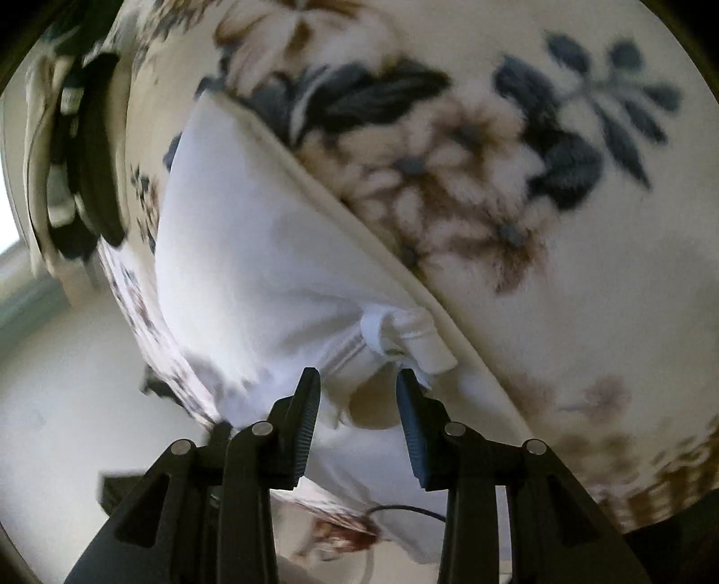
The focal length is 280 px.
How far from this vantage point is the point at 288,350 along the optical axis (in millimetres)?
133

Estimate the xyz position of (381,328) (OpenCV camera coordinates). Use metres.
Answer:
(0.010, 0.009, 0.104)

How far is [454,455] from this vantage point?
0.066m

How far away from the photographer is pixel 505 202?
0.073 m

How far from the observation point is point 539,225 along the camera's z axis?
70 mm

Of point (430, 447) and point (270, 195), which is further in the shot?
point (270, 195)

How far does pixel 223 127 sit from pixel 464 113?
11.0 cm

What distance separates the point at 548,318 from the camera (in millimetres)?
81

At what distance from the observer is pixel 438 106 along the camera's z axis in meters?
0.068

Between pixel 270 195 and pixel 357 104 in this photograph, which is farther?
pixel 270 195

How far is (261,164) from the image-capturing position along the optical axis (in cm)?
10.2

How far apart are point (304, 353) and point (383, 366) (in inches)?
1.51

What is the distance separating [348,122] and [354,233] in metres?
0.044

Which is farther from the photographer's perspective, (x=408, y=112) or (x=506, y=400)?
(x=506, y=400)

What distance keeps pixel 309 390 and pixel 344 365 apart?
0.024 meters

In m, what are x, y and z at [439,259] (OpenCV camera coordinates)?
(0.030, -0.017, 0.095)

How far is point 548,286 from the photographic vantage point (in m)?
0.077
